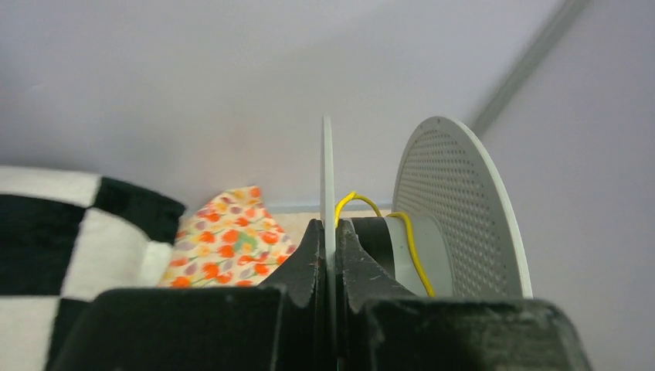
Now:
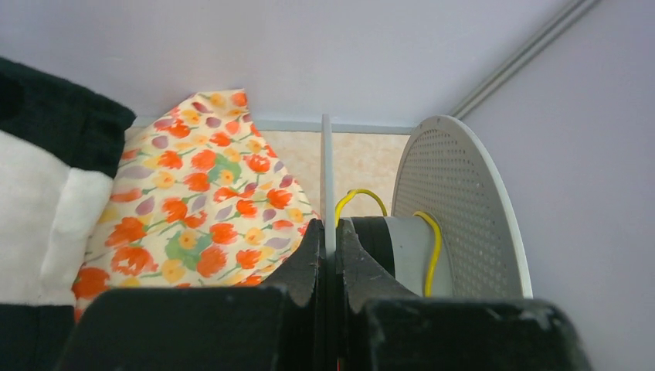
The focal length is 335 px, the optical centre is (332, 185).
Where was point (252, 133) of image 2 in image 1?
[264, 216]
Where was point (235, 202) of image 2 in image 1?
[253, 265]
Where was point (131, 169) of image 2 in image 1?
[182, 244]
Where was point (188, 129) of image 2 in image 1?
[219, 216]
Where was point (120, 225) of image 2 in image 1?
[175, 281]
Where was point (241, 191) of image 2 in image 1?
[257, 257]
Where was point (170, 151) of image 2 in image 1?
[207, 231]
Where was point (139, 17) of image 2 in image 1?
[191, 147]
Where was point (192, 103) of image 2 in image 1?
[221, 198]
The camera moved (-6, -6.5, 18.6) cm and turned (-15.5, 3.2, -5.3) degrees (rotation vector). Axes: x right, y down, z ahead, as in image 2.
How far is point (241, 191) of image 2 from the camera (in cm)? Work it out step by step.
Same point in image 1: (257, 257)
Lens distortion: small
Corrected for the turn = (257, 257) rotated by (15.5, -3.2, 5.3) degrees = (236, 158)
Disparity in y = 158 − 191 = -33 px
Pixels from centre = 158 − 185 = -27 px
Depth = (focal length × move down − pixels from centre × move ahead) / disparity = (335 × (-6.5) − (-27) × 18.6) / (-33) = (-2177.5 − (-502.2)) / (-33) = -1675.3 / (-33) = 50.8 cm
